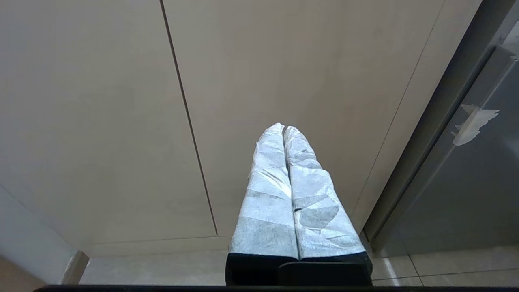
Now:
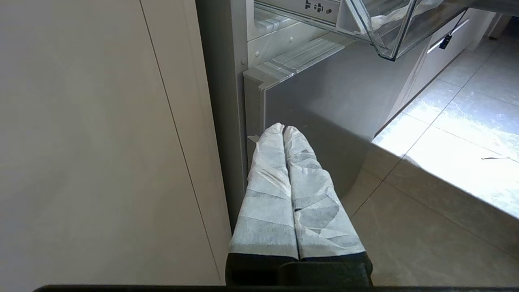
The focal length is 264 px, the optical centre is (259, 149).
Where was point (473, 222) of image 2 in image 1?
out of view
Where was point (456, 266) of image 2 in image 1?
out of view
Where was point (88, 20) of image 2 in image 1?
out of view
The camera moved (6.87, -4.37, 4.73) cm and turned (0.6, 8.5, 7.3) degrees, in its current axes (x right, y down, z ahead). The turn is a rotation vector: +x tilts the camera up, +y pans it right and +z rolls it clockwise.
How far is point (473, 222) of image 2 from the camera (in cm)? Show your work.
Match in image 1: out of view, so can't triangulate
Depth: about 98.0 cm
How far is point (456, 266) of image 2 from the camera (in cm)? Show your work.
Match in image 1: out of view, so can't triangulate
Depth: about 86.9 cm
